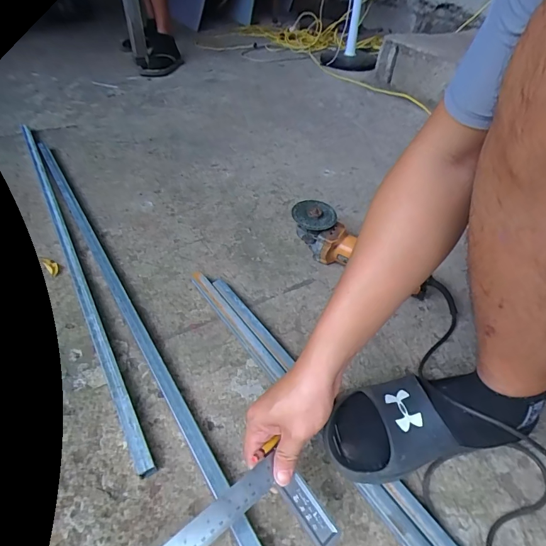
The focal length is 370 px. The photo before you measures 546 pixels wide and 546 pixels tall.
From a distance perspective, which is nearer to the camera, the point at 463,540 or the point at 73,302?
the point at 463,540

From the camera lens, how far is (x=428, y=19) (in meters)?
1.947

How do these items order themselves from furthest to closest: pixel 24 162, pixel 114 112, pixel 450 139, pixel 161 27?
pixel 161 27 → pixel 114 112 → pixel 24 162 → pixel 450 139

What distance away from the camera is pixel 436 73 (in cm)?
130.8

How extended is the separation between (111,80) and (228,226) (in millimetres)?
915

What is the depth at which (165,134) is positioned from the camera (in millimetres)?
1057

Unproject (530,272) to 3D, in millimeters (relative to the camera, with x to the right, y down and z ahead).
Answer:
(184, 0, 261)

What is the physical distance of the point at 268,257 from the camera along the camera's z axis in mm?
734

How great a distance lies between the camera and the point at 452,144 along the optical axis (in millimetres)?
322

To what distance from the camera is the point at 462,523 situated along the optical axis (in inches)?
16.91

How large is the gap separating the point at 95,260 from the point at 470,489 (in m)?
0.683

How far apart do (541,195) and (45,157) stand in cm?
101.3

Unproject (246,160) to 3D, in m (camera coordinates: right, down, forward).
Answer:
(-0.072, -0.308, 1.002)

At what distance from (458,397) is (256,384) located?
266 mm

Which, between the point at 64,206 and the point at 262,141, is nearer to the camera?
the point at 64,206

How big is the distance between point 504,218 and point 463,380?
1.023ft

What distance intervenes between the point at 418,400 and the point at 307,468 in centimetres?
16.5

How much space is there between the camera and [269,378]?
21.33 inches

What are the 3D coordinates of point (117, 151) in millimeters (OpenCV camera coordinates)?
(-417, -324, 979)

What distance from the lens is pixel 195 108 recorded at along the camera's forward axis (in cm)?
121.2

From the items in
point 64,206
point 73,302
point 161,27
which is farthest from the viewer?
point 161,27

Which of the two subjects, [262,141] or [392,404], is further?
[262,141]

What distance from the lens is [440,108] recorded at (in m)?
0.323
